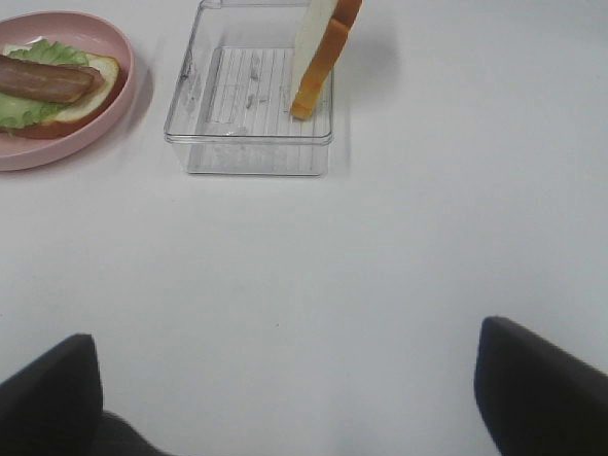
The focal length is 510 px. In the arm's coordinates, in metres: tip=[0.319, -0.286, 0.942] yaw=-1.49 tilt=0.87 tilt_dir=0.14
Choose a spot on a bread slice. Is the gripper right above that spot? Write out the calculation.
Bread slice: pixel (321, 40)
Going straight down, the gripper lands at: (291, 453)
Gap right in the picture ≈ 0.028 m
Gap up in the picture ≈ 0.282 m
Picture right, in the arm's axes = (cos(yaw), sin(yaw)) = (cos(-1.49), sin(-1.49)) = (0.081, -0.997)
Picture up, in the arm's axes = (-sin(yaw), cos(yaw)) = (0.997, 0.081)
Move = gap right × picture right + gap up × picture up = 0.028 × (0.081, -0.997) + 0.282 × (0.997, 0.081) = (0.283, -0.005) m
New position = tip + move = (0.319, -0.286) + (0.283, -0.005) = (0.602, -0.291) m
Length of the move = √(0.283² + (-0.005)²) = 0.283 m
Lined up (within 0.02 m)? 0.283 ≥ 0.02, so no
